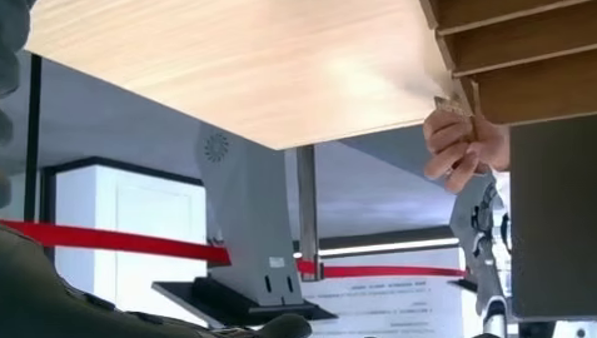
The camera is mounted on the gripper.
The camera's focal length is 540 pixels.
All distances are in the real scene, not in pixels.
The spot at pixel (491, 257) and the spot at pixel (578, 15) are one hundred ninety-eight centimetres apart.
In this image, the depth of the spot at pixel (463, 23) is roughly twenty-two centimetres.
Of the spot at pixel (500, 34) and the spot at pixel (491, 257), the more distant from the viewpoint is the spot at pixel (491, 257).
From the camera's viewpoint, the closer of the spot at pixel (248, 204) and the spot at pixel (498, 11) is the spot at pixel (498, 11).
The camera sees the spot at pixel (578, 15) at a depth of twenty-two centimetres.
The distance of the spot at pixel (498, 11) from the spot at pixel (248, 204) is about one hundred thirty-seven centimetres.
